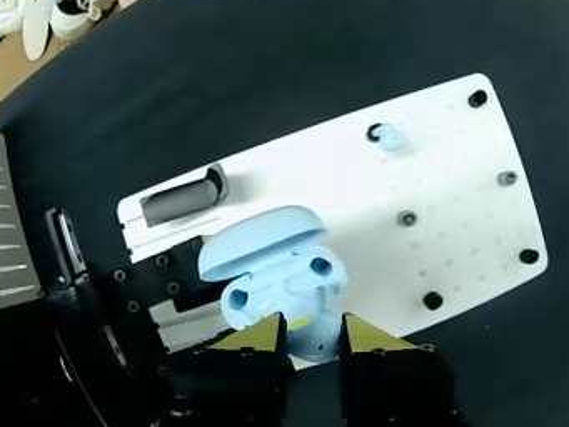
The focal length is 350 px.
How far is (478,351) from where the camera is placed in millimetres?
229

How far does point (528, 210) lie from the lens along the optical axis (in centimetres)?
21.1

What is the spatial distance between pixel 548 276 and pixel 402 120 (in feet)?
0.564

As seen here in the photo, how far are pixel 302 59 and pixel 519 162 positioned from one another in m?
0.178

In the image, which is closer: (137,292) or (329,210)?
(137,292)

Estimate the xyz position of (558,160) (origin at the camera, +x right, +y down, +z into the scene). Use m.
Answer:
(0.215, -0.037, 0.214)

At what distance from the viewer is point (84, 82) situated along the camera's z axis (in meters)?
0.269

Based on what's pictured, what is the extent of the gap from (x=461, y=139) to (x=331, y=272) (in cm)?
15.7

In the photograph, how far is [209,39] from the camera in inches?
9.87

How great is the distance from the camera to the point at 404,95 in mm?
223

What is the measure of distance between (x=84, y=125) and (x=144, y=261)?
0.659 ft

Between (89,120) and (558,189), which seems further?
(89,120)

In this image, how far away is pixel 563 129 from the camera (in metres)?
0.212

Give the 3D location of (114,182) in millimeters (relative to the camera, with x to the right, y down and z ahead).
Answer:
(-140, -23, 264)

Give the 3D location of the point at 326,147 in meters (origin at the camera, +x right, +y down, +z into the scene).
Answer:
(0.028, -0.044, 0.231)

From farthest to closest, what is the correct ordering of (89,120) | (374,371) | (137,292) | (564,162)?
1. (89,120)
2. (564,162)
3. (137,292)
4. (374,371)

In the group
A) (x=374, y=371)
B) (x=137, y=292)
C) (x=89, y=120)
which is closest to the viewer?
(x=374, y=371)

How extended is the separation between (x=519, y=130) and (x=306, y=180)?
0.553ft

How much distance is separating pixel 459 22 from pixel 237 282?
251 mm

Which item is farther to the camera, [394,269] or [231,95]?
[231,95]

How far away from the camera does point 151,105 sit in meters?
0.258

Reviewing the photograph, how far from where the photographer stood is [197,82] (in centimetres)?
25.2

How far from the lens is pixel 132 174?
26.1cm
